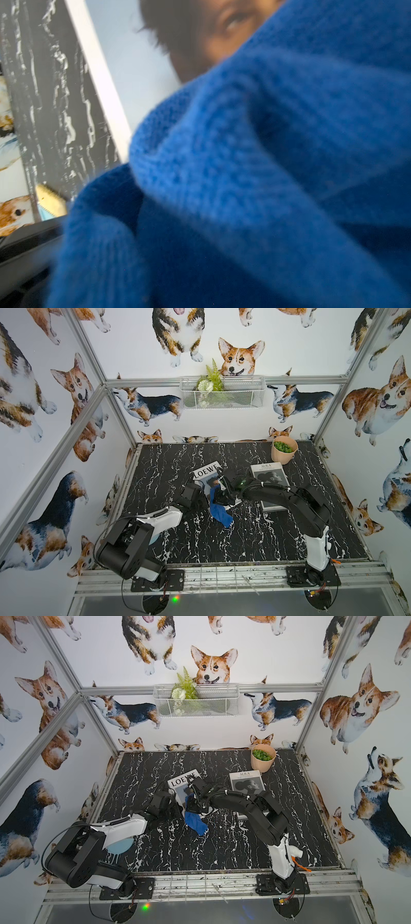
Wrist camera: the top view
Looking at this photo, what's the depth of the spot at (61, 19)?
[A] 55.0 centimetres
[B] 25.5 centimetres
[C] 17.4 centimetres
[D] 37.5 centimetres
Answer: C
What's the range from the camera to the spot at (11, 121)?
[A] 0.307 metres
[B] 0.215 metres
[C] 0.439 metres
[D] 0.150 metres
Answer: C
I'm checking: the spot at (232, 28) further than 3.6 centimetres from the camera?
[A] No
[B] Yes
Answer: B
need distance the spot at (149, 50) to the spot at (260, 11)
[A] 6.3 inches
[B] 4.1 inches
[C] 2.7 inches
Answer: C
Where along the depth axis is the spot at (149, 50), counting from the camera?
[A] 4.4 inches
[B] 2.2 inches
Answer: A
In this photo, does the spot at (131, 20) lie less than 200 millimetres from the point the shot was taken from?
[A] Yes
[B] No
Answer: A
